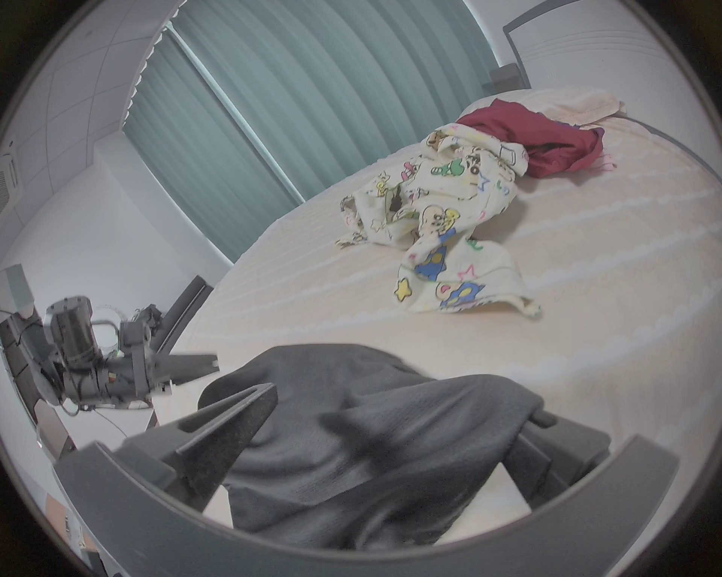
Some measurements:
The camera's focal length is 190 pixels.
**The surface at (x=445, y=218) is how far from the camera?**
18.5 cm

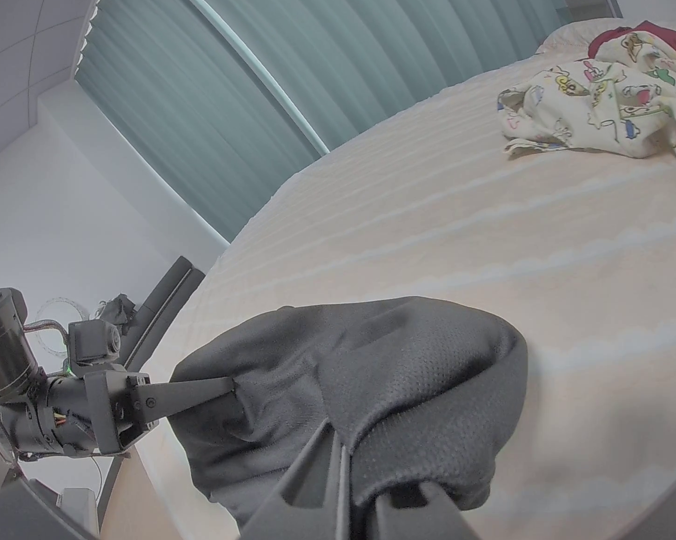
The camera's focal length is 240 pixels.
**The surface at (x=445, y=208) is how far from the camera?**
26.6 cm

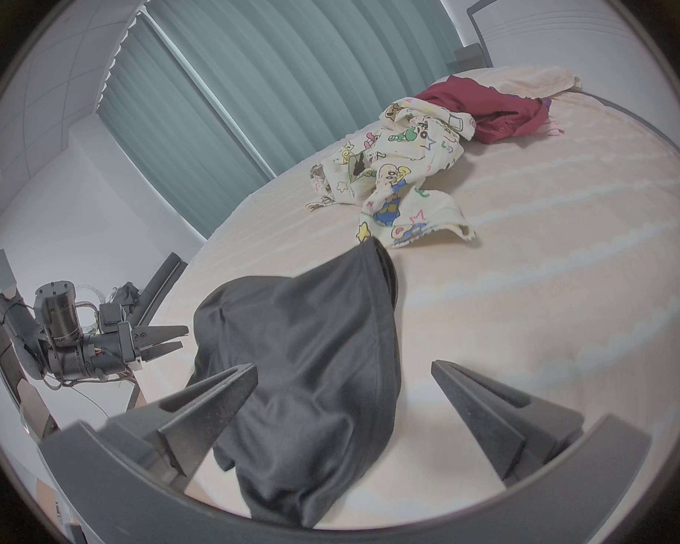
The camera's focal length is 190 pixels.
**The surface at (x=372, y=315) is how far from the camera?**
15.2 cm

